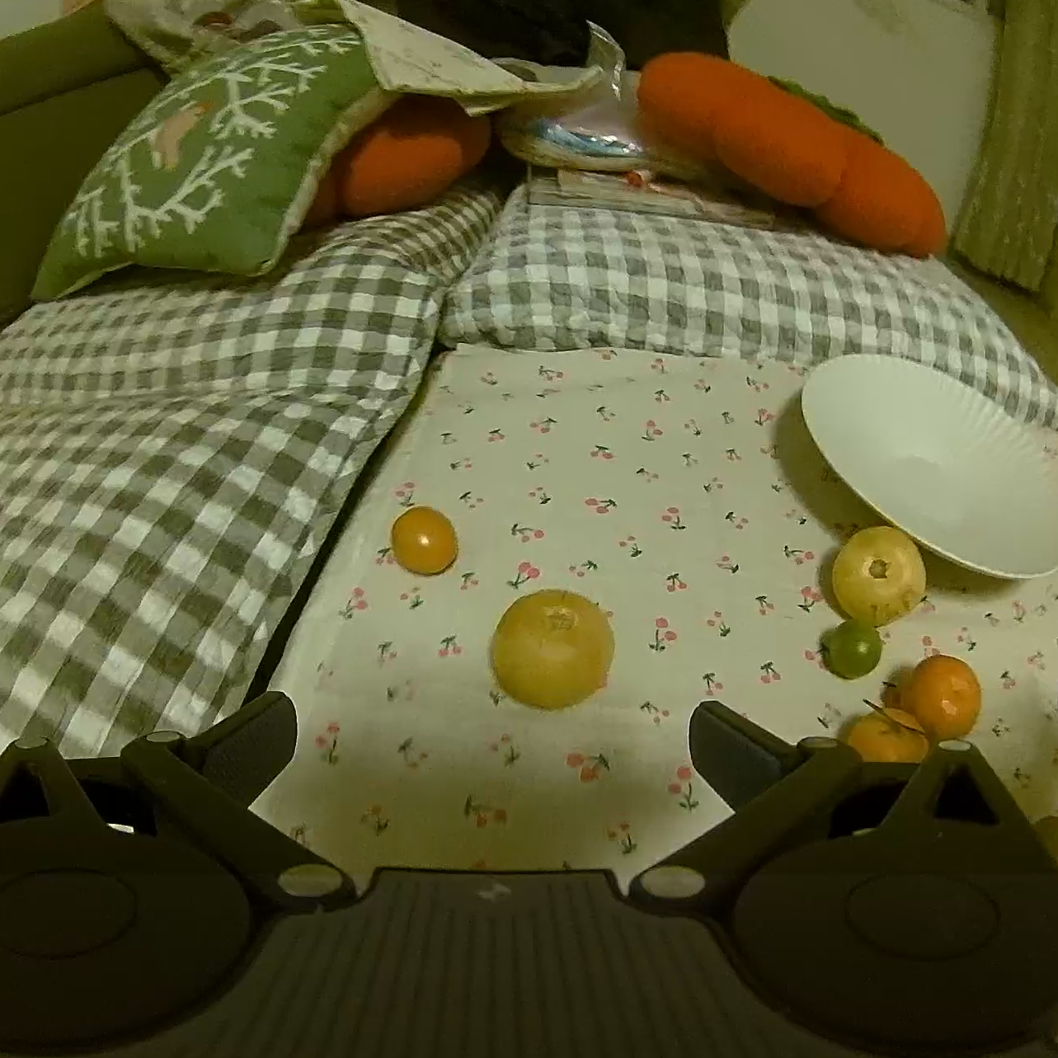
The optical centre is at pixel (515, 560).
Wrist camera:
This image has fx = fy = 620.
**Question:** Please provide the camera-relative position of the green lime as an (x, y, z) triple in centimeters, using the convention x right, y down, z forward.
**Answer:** (16.6, 4.1, 24.8)

